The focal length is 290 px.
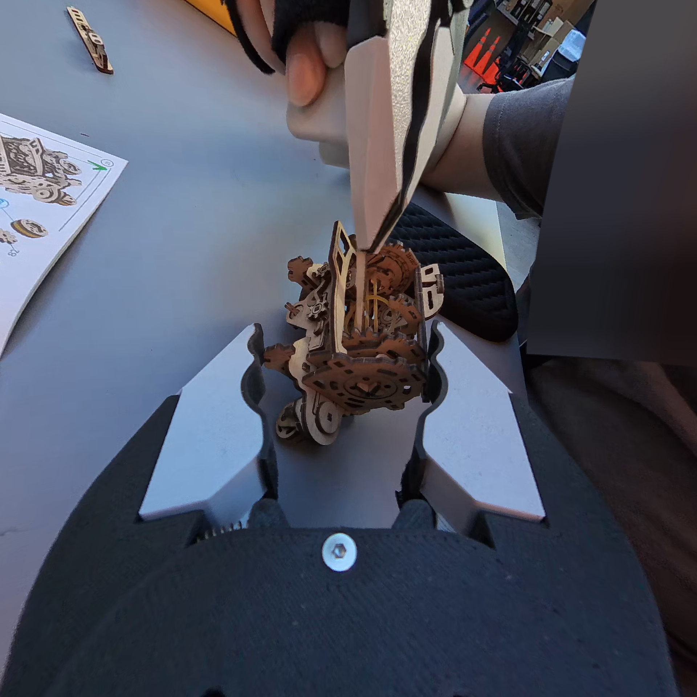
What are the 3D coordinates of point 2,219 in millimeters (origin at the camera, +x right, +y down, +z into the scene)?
(-166, -62, 141)

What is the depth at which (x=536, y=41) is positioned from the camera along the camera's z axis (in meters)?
4.524

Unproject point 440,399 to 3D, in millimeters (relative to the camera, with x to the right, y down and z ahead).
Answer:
(28, 16, 89)

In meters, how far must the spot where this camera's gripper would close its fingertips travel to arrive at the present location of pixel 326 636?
0.124

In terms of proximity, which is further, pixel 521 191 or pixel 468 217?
pixel 468 217

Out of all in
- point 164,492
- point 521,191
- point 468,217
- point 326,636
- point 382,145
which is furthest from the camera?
point 468,217

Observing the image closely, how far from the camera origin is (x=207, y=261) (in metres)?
0.186

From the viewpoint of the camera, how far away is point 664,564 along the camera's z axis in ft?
0.569

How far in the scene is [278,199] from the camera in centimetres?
24.8

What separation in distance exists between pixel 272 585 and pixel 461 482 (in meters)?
0.042

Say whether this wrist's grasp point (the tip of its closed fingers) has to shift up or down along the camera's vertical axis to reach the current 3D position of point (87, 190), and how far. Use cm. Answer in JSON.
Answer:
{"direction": "up", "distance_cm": 7.9}

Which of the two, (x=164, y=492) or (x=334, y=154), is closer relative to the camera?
(x=164, y=492)

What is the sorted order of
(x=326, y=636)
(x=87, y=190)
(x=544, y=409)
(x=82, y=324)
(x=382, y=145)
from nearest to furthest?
1. (x=326, y=636)
2. (x=382, y=145)
3. (x=82, y=324)
4. (x=87, y=190)
5. (x=544, y=409)

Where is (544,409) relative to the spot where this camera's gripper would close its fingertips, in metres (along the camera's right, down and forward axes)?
(0.173, 0.068, 0.104)

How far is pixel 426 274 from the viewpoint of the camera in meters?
0.164

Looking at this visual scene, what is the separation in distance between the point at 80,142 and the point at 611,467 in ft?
1.368

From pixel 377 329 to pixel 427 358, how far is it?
0.027 meters

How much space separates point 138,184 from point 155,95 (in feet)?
0.383

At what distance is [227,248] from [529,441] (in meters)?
0.200

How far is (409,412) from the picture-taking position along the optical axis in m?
0.199

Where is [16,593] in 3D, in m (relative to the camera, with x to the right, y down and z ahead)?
(-0.105, 0.078, 0.093)

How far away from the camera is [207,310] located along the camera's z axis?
17.0 cm

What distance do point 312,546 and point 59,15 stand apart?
0.423m

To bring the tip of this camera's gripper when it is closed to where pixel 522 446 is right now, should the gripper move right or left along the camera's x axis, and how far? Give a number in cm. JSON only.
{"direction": "right", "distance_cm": 4.4}

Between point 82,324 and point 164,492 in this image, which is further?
point 82,324

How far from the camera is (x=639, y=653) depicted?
0.042 m

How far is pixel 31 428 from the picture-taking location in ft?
0.370
